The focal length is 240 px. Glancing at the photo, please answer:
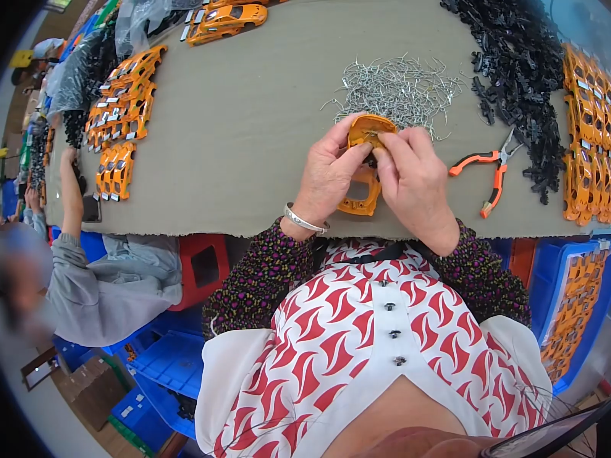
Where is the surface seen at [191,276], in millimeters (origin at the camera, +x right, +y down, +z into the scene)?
(-435, 179, 807)

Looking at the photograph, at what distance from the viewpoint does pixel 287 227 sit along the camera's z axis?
27.5cm

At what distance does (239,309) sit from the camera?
0.943ft

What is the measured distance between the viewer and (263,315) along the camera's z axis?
30.9 cm

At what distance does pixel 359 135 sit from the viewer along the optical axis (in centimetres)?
26.2

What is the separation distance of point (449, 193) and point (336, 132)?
19.6 cm

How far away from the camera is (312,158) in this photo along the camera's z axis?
9.86 inches

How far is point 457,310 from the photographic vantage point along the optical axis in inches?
8.60

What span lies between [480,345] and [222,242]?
976 millimetres

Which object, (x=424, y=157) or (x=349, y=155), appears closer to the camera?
(x=424, y=157)

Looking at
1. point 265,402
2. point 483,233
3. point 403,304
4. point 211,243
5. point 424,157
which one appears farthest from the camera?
point 211,243

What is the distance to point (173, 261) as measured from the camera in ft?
2.33

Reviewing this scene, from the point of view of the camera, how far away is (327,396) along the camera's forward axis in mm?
156

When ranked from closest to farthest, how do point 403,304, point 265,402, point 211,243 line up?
point 265,402 < point 403,304 < point 211,243

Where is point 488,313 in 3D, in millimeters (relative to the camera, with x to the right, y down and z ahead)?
(240, 117, 231)

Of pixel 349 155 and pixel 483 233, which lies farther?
pixel 483 233

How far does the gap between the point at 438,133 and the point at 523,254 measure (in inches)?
18.27

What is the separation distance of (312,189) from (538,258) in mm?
589

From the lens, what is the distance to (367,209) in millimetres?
306

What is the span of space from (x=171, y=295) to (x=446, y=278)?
65.6cm

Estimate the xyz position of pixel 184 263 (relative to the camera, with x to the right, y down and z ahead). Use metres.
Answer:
(-0.448, 0.125, 0.783)

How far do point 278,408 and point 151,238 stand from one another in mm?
695

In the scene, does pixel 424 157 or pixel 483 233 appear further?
pixel 483 233
